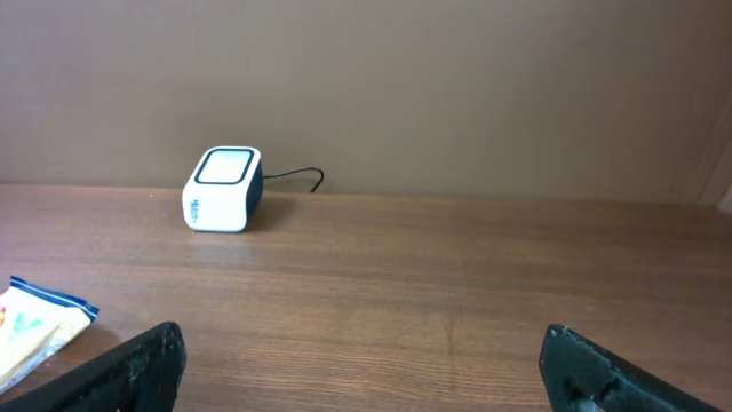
How much space is there between your fingertips and the wipes packet, in cm? Leave out the unit.
35.1
